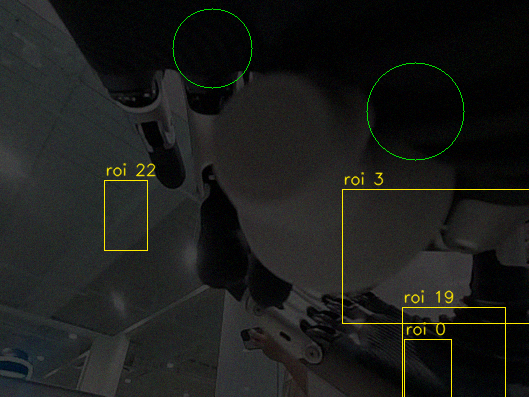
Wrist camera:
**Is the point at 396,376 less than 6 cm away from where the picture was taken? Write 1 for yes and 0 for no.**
0

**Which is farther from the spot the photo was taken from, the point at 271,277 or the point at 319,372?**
the point at 319,372

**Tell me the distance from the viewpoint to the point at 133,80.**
around 10 cm

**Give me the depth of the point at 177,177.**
around 15 cm

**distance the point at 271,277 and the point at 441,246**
around 5 cm

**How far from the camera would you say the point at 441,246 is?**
around 9 cm

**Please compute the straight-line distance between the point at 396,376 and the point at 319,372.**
around 3 cm

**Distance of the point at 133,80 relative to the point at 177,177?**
around 6 cm

